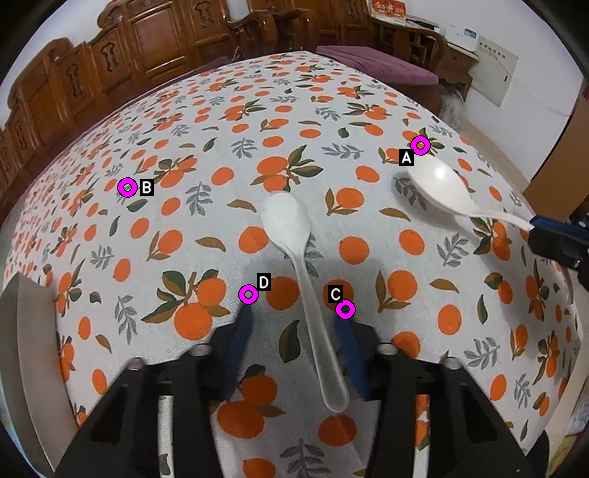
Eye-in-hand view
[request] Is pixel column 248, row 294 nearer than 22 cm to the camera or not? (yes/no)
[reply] Yes.
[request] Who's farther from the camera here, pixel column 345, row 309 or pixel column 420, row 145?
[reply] Pixel column 420, row 145, I'd say.
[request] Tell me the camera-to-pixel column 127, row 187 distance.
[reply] Approximately 19 cm.
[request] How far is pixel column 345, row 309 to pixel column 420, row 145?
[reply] I get 21 cm.
